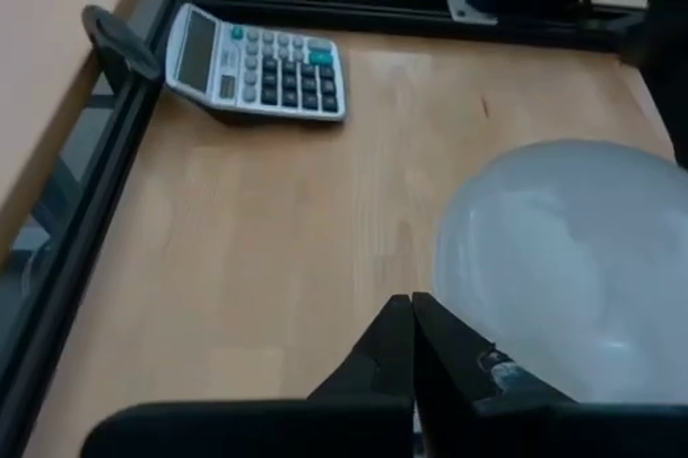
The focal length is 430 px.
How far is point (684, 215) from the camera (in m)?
0.123
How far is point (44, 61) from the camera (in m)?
0.367
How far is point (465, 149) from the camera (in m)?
0.372
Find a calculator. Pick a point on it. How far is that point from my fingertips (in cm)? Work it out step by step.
Where the fingertips would meet: at (412, 315), depth ≈ 11.0 cm
Calculator: at (242, 67), depth ≈ 35.8 cm
Ahead = object depth - fingertip depth = 35.8 - 11.0 = 24.8 cm
Right of the fingertips ≈ -12.0 cm
Down from the fingertips ≈ -16.5 cm
Straight-line distance = √(ahead² + right² + down²) = √(24.8² + (-12.0)² + (-16.5)²) = 32.1 cm
